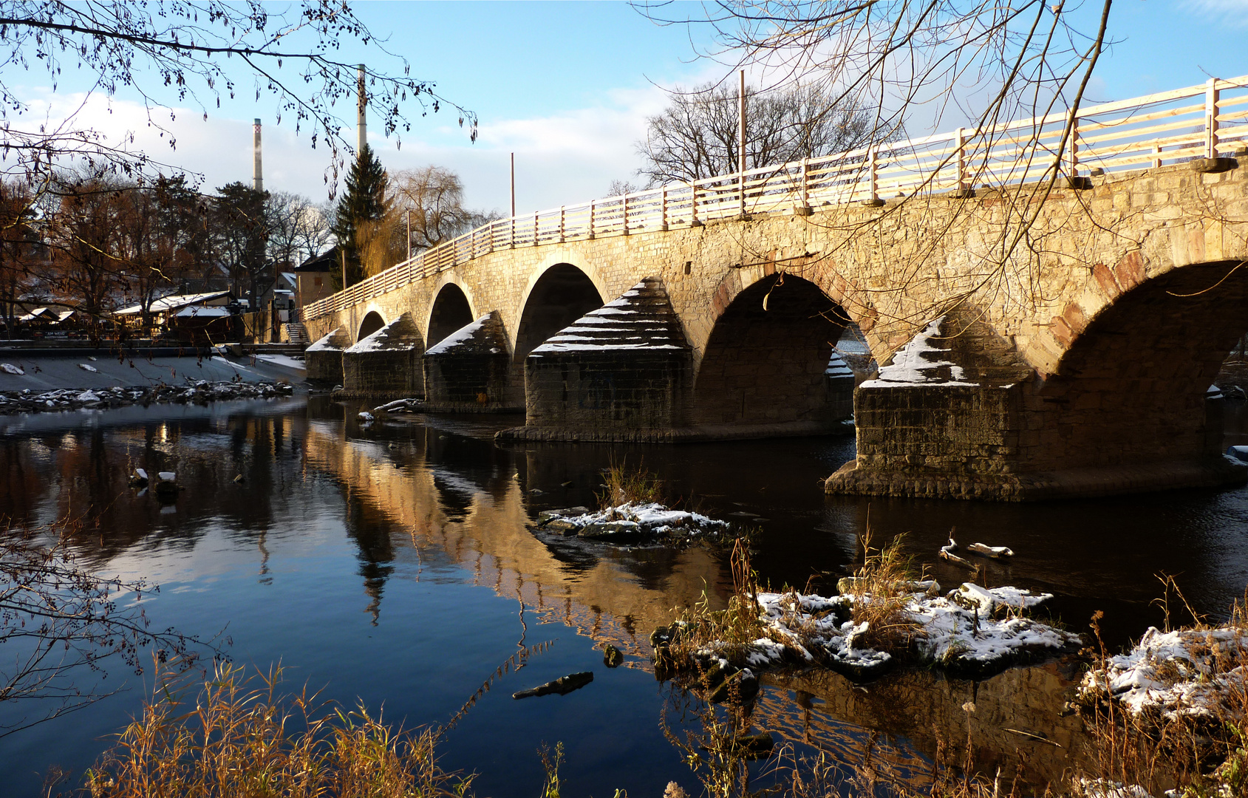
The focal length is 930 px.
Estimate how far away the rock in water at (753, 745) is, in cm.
488.3
